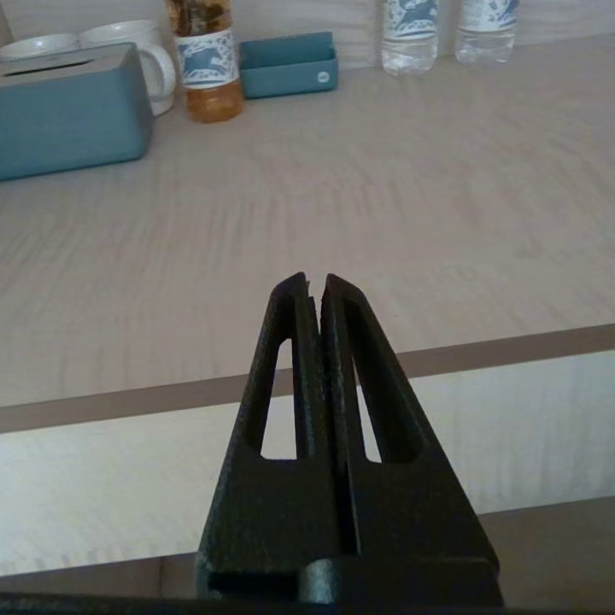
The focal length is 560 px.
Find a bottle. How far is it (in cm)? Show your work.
Position in the image: (208, 103)
Edge pixels: (180, 62), (236, 54)
Apparent size = sqrt((236 - 180)**2 + (62 - 54)**2) = 57 px
True size ~ 5.7 cm
Distance = focal length * true size / apparent size = 560 * 5.7 / 57 = 56.0 cm
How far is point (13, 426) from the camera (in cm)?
27.3
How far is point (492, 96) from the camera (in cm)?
54.7
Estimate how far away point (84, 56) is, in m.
0.522
